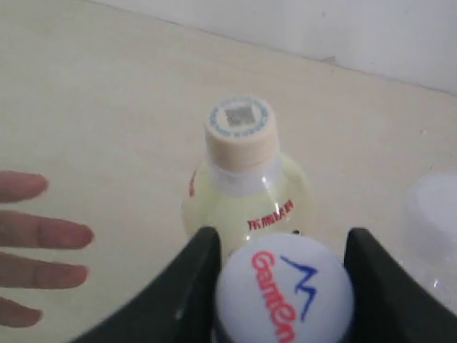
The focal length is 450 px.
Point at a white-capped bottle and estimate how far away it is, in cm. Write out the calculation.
Location: (284, 301)
Opposite edges: (215, 305), (353, 305)
Apparent size = 353 - 215 = 138 px
Actual size ≈ 3.0 cm
Depth = focal length × actual size / apparent size = 450 × 3.0 / 138 = 9.8 cm
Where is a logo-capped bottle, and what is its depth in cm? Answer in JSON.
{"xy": [249, 192], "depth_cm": 19.4}
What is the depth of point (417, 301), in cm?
8.3
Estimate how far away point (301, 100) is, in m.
0.561
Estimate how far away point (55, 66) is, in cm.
61.3
